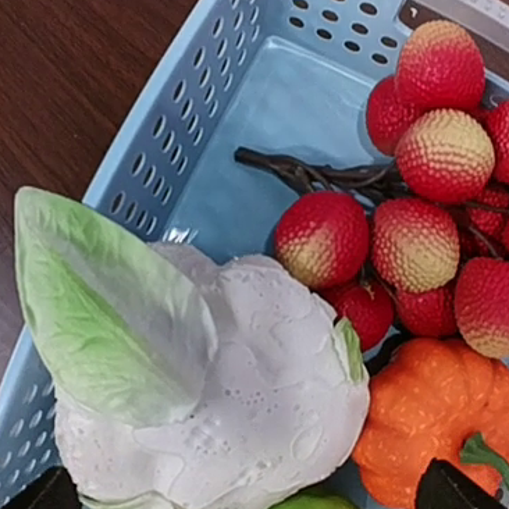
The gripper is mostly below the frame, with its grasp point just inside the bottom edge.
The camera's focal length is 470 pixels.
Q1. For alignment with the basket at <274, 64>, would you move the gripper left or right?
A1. That's right.

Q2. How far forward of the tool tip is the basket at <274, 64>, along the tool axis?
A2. 7.3 in forward.

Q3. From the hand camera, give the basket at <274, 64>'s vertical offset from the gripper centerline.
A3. You need 3.1 in up.

